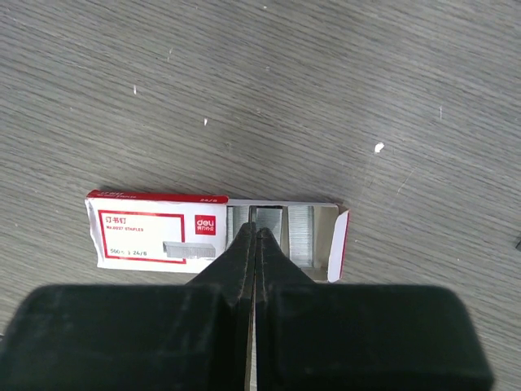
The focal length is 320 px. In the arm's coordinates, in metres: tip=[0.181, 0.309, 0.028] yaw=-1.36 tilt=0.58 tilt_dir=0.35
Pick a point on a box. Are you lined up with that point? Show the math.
Box: pixel (142, 231)
Going straight down, the gripper lands at: (258, 222)
Gap right in the picture ≈ -0.056 m
Gap up in the picture ≈ -0.001 m
Picture right, in the arm's axes = (cos(yaw), sin(yaw)) = (cos(-1.36), sin(-1.36)) = (0.209, -0.978)
Picture up, in the arm's axes = (-sin(yaw), cos(yaw)) = (0.978, 0.209)
Move = gap right * picture right + gap up * picture up = -0.056 * (0.209, -0.978) + (-0.001) * (0.978, 0.209) = (-0.013, 0.055) m
Goal = tip + move = (0.181, 0.309) + (-0.013, 0.055) = (0.168, 0.364) m
Distance to move = sqrt((-0.013)^2 + 0.055^2) = 0.057 m
Lined up (within 0.02 m)? 0.057 >= 0.02, so no
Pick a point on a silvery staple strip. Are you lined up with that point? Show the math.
Silvery staple strip: pixel (174, 248)
Going straight down, the gripper lands at: (258, 222)
Gap right in the picture ≈ -0.040 m
Gap up in the picture ≈ -0.010 m
Picture right, in the arm's axes = (cos(yaw), sin(yaw)) = (cos(-1.36), sin(-1.36)) = (0.209, -0.978)
Picture up, in the arm's axes = (-sin(yaw), cos(yaw)) = (0.978, 0.209)
Move = gap right * picture right + gap up * picture up = -0.040 * (0.209, -0.978) + (-0.010) * (0.978, 0.209) = (-0.018, 0.037) m
Goal = tip + move = (0.181, 0.309) + (-0.018, 0.037) = (0.163, 0.346) m
Distance to move = sqrt((-0.018)^2 + 0.037^2) = 0.041 m
Lined up (within 0.02 m)? 0.041 >= 0.02, so no
